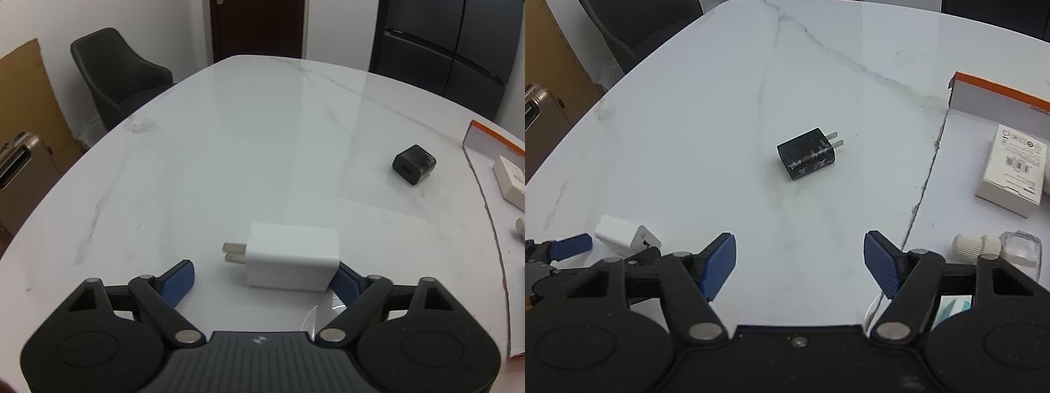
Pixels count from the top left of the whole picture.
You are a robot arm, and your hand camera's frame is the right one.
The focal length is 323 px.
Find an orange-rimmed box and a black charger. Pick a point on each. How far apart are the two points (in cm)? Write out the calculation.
Orange-rimmed box: at (1031, 105), depth ≈ 26.2 cm
Black charger: at (807, 153), depth ≈ 28.7 cm
Difference in the image plane ≈ 23.3 cm
Depth difference = 28.7 − 26.2 = 2.5 cm
Straight-line distance = √(difference in the image plane² + depth difference²) = √(23.3² + 2.5²) = 23.4 cm
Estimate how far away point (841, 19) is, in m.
0.486
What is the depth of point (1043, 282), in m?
0.191
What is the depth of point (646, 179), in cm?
32.1
